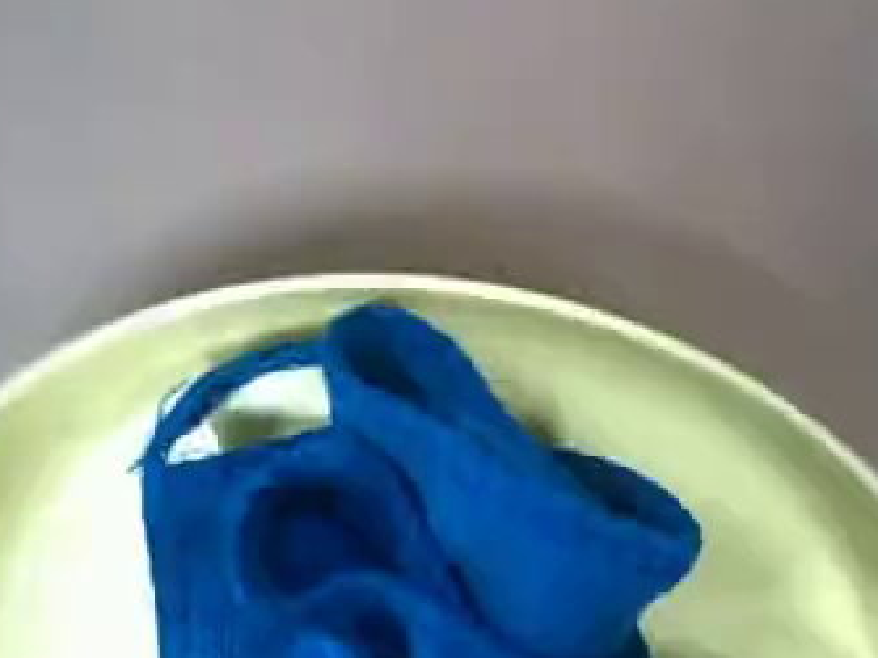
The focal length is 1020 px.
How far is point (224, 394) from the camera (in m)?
0.14
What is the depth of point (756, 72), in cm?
13.5
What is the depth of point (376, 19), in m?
0.14
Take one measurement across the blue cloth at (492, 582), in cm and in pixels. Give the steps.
Real size ≈ 7.5 cm
Edges: (158, 619), (692, 560)
Size in the image = √((692 − 158)² + (619 − 560)²) = 537 px
